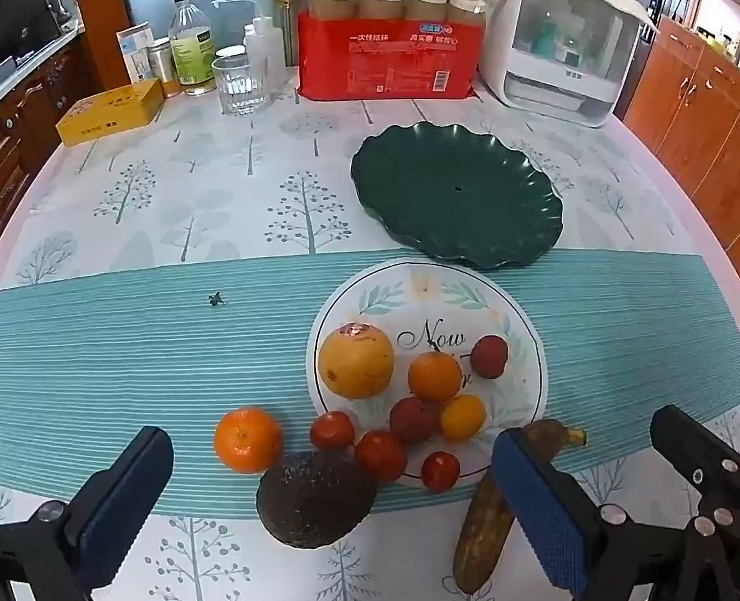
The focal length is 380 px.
Please determine how far apart the big yellow fruit seen at (x=356, y=362) and pixel (x=289, y=407) are.
[A] 7.0 cm
[B] 3.9 cm
A
How far do you reckon the yellow tin seen at (x=110, y=110) is from the dark avocado seen at (x=315, y=499)?
[A] 63.2 cm
[B] 190.5 cm
[C] 330.7 cm
[D] 109.7 cm
A
The empty dark green scalloped plate seen at (x=455, y=194) is how far from the camera?
[A] 10.8 cm
[B] 41.4 cm
[C] 21.2 cm
B
Let me know the depth of pixel (x=580, y=51).
[A] 103.3 cm
[B] 22.1 cm
[C] 47.7 cm
[D] 223.6 cm
C
Guess how far the big yellow fruit seen at (x=356, y=362) is from the lens.
[A] 24.5 cm
[B] 17.3 cm
A
The white lidded appliance seen at (x=561, y=38) and the browned banana seen at (x=483, y=536): which of them is farther from the lens?
[A] the white lidded appliance
[B] the browned banana
A
Is it more than 23 cm from the camera to pixel (x=375, y=226)?
[A] Yes
[B] No
A
Compute the norm of the vector from the browned banana seen at (x=483, y=536) to the empty dark green scalloped plate seen at (x=455, y=194).
[A] 5.6 cm
[B] 18.7 cm
[C] 34.1 cm
[D] 10.2 cm
C
